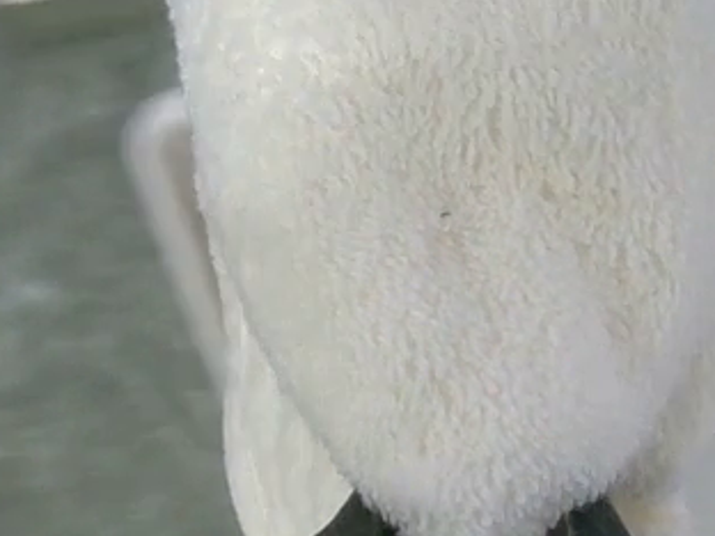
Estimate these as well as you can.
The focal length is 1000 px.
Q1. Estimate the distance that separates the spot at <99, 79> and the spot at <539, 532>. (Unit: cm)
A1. 37.5cm

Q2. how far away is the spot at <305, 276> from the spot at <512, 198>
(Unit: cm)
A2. 2.5cm

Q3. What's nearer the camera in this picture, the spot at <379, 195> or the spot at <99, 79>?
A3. The spot at <379, 195>

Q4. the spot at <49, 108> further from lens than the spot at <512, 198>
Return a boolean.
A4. True

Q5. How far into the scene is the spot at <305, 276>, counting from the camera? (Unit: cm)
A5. 11.2cm

